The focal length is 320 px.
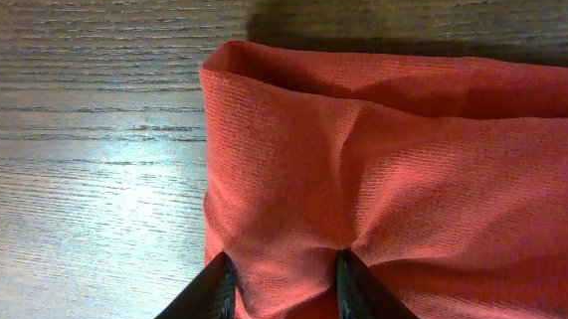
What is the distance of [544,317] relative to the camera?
0.10 meters

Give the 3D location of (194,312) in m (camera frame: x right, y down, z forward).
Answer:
(-0.017, 0.029, 0.062)

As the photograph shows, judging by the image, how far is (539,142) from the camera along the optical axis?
0.263 ft

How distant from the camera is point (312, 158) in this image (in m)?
0.09

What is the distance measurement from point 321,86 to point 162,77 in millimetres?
50

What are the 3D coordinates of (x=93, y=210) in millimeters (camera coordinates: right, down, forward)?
(-80, 21, 136)

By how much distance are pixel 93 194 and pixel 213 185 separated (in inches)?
2.74

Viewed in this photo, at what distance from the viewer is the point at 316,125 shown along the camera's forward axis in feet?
0.28

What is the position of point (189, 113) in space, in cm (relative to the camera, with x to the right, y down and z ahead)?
(-3.0, -1.5, 10.4)

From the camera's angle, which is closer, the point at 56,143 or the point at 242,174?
the point at 242,174

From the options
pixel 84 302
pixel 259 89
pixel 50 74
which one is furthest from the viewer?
pixel 84 302

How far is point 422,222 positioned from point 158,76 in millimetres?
90

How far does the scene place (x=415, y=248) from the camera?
9.5 cm

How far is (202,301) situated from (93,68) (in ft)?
0.27

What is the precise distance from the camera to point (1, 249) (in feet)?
0.54

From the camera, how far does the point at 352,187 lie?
90 millimetres

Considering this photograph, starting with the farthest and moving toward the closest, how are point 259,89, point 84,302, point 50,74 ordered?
point 84,302
point 50,74
point 259,89

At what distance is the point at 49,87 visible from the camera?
109mm

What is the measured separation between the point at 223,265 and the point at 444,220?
0.204 feet

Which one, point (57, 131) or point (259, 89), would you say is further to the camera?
point (57, 131)

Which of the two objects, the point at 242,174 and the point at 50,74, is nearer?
the point at 242,174

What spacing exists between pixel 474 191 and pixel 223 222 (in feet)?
0.23

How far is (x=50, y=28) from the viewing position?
97mm
